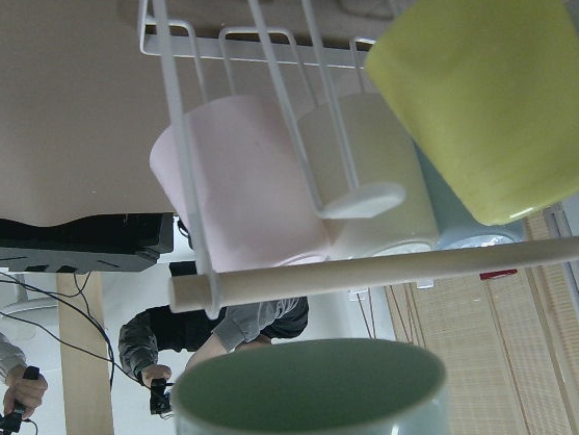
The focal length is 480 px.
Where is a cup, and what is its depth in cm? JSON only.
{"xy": [338, 412], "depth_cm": 17.2}
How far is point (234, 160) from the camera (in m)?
0.22
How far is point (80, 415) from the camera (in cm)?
103.3
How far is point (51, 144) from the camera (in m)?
0.39
